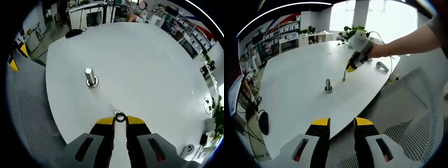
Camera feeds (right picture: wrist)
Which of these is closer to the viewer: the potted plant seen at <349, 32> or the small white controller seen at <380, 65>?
The small white controller
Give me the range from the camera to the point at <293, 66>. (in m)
Around 0.494 m
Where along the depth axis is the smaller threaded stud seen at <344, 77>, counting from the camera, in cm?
Around 41.2 cm
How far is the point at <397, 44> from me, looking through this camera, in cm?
Around 17.8 cm
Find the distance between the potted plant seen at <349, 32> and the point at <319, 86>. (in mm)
Around 897 mm
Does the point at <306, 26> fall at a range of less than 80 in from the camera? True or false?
False
